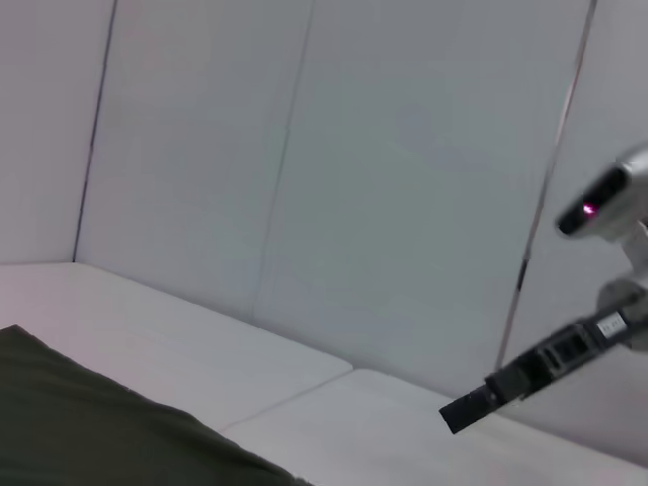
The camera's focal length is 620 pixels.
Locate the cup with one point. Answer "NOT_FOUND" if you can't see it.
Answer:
NOT_FOUND
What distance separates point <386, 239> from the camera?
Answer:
85.5 cm
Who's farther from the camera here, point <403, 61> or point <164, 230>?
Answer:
point <164, 230>
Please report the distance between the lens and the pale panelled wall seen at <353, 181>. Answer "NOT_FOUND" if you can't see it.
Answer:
87.6 cm
